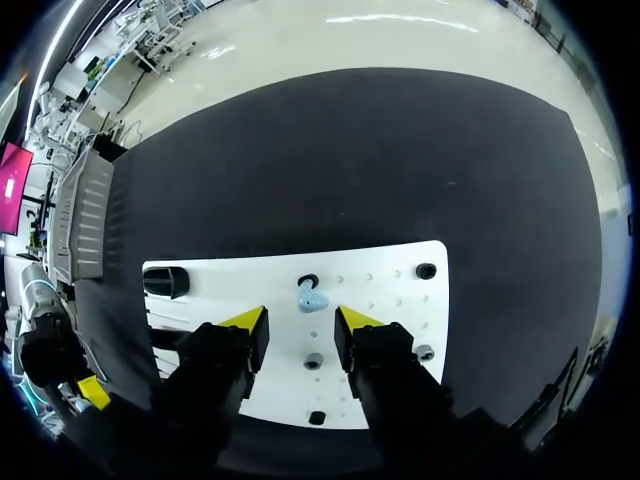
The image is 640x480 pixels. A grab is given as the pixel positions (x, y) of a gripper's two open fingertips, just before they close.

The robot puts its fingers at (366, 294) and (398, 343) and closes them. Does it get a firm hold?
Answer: No

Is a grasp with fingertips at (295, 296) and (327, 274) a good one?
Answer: Yes

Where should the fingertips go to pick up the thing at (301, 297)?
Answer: [[295, 305], [336, 274]]

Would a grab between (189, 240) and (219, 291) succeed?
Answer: No

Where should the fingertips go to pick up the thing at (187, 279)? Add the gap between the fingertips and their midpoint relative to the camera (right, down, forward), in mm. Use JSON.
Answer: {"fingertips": [[176, 247], [209, 315]], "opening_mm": 72, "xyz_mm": [-103, 41, 164]}

